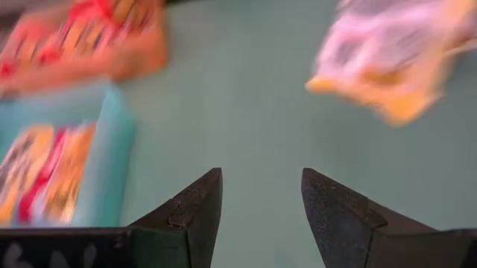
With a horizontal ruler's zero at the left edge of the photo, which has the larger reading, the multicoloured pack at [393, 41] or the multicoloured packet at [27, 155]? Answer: The multicoloured pack
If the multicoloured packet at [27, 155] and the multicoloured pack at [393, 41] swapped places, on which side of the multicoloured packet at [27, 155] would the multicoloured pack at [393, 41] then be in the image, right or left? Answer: Left
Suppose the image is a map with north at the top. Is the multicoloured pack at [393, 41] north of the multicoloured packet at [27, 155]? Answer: Yes
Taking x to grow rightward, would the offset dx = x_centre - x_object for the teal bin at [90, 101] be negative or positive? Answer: Positive
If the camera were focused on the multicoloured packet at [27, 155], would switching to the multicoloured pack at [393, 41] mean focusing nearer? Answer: Yes
